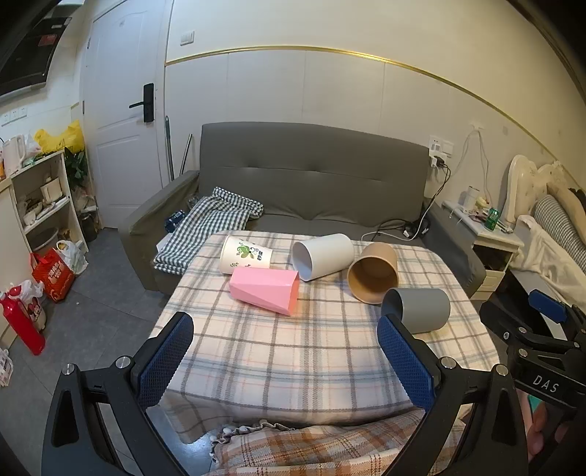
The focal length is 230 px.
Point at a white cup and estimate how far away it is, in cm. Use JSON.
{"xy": [238, 252], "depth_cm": 36.2}
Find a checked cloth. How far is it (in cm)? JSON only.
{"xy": [222, 210], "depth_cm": 94.5}
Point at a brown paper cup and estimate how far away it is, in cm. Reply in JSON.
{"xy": [373, 275], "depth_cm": 41.3}
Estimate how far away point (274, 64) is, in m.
0.82
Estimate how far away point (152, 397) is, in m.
0.06
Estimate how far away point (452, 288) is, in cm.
39.0
